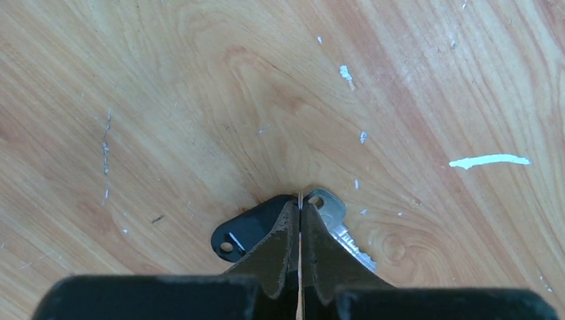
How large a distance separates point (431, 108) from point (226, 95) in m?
0.080

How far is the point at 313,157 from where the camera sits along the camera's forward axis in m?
0.148

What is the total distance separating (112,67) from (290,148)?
0.074 meters

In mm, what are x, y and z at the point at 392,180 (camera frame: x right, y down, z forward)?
(47, 9, 150)

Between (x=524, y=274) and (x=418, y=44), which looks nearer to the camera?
(x=418, y=44)

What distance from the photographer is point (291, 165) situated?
0.150 m

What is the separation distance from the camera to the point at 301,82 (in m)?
0.136

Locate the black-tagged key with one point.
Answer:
(324,207)

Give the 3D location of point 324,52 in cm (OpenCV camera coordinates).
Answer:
(1.6, -4.0, 13.2)

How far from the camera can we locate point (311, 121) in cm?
14.2

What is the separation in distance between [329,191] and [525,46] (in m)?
0.093

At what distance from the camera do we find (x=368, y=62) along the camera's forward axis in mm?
132

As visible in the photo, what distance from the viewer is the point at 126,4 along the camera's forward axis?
129 millimetres

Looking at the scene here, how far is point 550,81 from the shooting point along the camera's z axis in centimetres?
13.0

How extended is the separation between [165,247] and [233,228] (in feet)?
0.117

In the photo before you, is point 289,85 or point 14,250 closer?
point 289,85

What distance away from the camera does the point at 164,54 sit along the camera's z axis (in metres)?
0.135
